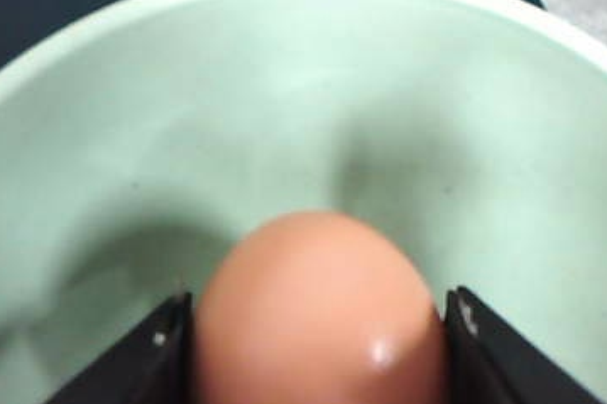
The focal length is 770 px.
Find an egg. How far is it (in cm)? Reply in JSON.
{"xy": [317, 394], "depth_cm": 10.4}
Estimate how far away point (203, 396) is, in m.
0.11
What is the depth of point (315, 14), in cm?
11.6
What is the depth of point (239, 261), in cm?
11.9
